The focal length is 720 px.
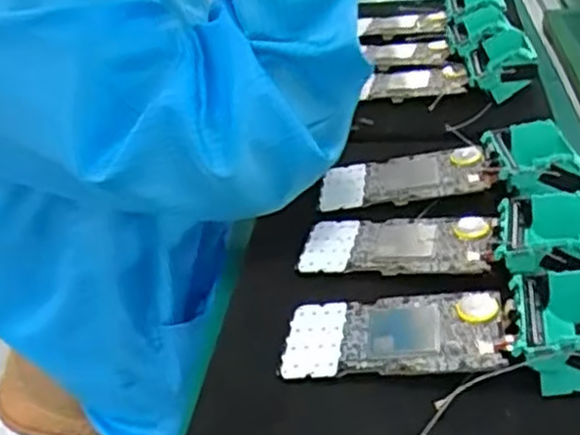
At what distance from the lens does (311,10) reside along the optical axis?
1.464 feet

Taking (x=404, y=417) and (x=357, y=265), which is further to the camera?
(x=357, y=265)

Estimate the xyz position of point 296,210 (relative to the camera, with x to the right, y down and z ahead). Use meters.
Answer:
(0.006, -0.005, 0.571)

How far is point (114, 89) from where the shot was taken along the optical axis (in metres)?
0.442

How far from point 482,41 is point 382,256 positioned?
332mm

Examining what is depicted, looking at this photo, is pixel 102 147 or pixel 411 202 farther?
pixel 411 202

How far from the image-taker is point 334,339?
0.441m

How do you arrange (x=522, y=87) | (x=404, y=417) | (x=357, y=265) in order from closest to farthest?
1. (x=404, y=417)
2. (x=357, y=265)
3. (x=522, y=87)

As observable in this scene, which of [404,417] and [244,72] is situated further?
[244,72]

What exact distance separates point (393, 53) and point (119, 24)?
445mm

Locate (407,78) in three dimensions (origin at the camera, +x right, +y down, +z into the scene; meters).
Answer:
(0.119, -0.141, 0.729)

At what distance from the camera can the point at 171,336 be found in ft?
1.981

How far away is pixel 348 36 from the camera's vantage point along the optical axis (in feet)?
1.419

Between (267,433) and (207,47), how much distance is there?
23.8 cm

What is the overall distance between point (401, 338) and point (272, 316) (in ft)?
0.293

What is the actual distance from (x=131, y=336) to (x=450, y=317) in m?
0.290

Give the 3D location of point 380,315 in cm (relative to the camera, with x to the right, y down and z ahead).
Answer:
(5.7, 6.1, 45.0)

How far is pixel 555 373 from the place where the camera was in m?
0.387

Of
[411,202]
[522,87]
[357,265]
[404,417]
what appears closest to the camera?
[404,417]

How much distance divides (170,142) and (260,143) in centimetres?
5.4

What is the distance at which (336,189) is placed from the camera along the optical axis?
1.895ft

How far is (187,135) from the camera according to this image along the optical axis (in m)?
0.435

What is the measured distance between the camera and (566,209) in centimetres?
49.2
